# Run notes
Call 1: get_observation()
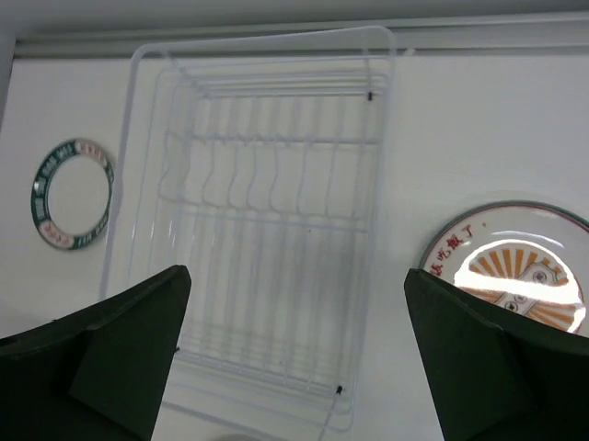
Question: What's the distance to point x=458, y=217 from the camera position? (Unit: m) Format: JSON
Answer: {"estimate_m": 0.406}

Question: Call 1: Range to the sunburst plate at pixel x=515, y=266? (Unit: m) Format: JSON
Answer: {"estimate_m": 0.385}

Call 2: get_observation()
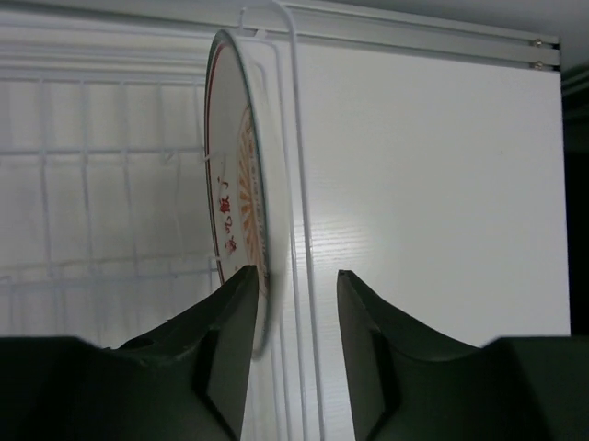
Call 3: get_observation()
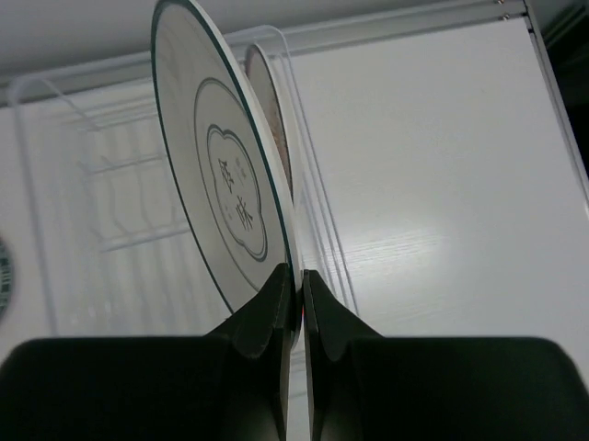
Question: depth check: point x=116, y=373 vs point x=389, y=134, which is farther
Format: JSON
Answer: {"estimate": "point x=389, y=134"}

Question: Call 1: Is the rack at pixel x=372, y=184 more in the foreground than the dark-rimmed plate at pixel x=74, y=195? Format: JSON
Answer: {"estimate": true}

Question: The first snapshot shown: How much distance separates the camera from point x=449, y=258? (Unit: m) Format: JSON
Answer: {"estimate_m": 0.406}

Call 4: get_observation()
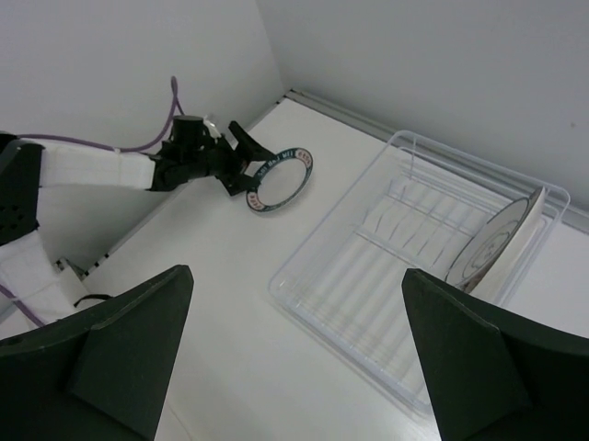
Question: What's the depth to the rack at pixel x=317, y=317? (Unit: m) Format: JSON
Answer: {"estimate_m": 0.652}

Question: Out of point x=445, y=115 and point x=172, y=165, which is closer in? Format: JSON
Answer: {"estimate": "point x=172, y=165"}

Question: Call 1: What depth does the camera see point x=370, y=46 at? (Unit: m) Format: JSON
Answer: {"estimate_m": 0.459}

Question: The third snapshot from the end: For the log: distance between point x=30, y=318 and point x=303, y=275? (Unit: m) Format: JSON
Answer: {"estimate_m": 0.239}

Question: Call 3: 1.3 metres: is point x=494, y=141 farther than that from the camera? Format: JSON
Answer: {"estimate": false}

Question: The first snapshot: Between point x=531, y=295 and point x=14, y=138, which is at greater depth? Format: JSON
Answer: {"estimate": "point x=14, y=138"}

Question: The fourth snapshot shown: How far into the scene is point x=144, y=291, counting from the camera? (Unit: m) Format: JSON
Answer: {"estimate_m": 0.112}

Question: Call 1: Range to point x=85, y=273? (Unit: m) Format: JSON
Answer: {"estimate_m": 0.566}

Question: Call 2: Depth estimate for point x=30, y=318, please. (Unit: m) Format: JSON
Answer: {"estimate_m": 0.298}

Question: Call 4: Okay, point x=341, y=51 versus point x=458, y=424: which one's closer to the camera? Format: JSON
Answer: {"estimate": "point x=458, y=424"}

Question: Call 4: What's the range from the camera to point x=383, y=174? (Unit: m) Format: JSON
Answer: {"estimate_m": 0.791}

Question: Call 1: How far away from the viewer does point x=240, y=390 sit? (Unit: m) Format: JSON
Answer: {"estimate_m": 0.471}

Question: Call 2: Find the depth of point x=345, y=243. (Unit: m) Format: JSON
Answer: {"estimate_m": 0.378}

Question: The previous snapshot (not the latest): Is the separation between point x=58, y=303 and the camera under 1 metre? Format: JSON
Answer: {"estimate": true}

